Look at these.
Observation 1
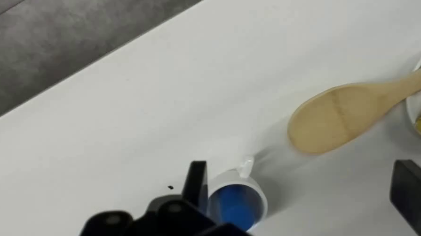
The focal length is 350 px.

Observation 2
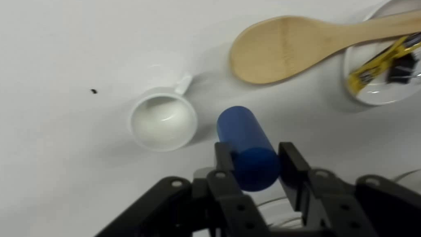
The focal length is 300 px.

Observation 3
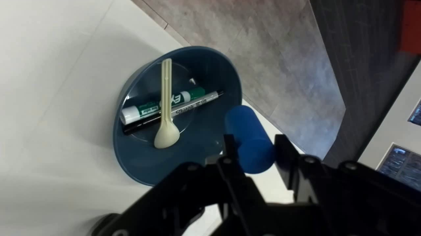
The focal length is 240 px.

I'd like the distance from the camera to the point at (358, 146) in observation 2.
Measured from the camera, the point at (358, 146) in observation 2 is 0.382 m away.

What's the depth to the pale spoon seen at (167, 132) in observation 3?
From the look of it, the pale spoon seen at (167, 132) in observation 3 is 0.301 m from the camera.

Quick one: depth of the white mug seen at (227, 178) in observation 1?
The distance from the camera to the white mug seen at (227, 178) in observation 1 comes out to 0.334 m.

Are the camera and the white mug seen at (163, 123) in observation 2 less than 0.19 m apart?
no

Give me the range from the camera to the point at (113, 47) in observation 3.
The point at (113, 47) in observation 3 has a depth from the camera of 0.247 m.

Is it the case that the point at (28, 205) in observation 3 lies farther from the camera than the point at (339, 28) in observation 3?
no

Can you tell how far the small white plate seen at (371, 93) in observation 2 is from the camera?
The small white plate seen at (371, 93) in observation 2 sits 0.329 m from the camera.

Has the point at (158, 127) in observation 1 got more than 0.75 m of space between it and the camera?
no

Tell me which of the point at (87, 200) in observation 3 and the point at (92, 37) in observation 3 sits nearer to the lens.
Between the point at (87, 200) in observation 3 and the point at (92, 37) in observation 3, the one that comes first in depth is the point at (92, 37) in observation 3.

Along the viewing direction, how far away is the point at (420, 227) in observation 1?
The distance from the camera to the point at (420, 227) in observation 1 is 0.129 m.

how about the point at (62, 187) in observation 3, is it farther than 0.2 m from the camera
yes

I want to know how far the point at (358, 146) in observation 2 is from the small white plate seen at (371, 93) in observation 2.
Measured in 3D, the distance from the point at (358, 146) in observation 2 to the small white plate seen at (371, 93) in observation 2 is 0.083 m.

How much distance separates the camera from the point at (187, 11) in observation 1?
The range from the camera to the point at (187, 11) in observation 1 is 0.310 m.

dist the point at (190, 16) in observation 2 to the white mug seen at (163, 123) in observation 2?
Going straight from the point at (190, 16) in observation 2 to the white mug seen at (163, 123) in observation 2 covers 0.111 m.

